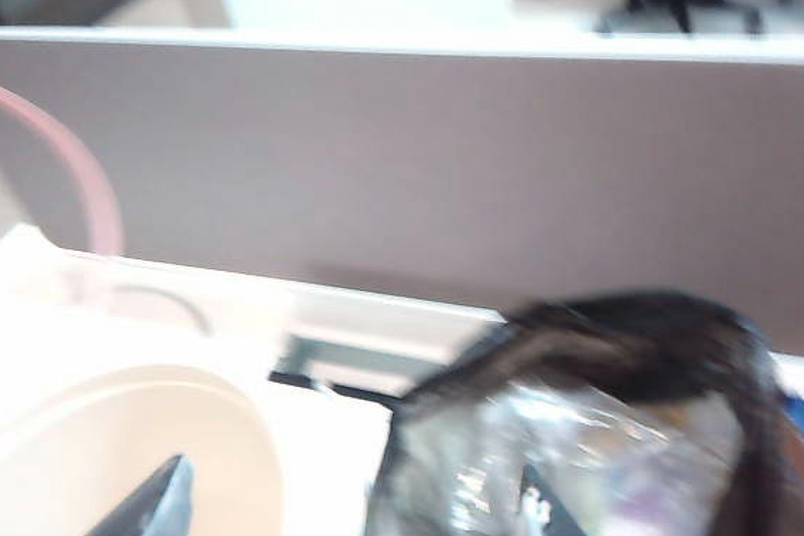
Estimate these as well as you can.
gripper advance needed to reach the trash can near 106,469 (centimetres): 23.4
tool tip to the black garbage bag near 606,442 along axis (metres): 0.165
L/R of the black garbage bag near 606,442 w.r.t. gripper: right
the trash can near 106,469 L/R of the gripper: left
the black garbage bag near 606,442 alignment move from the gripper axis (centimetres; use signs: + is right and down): 10.4, 18.7
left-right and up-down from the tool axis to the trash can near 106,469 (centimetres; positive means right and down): -21.1, 30.5
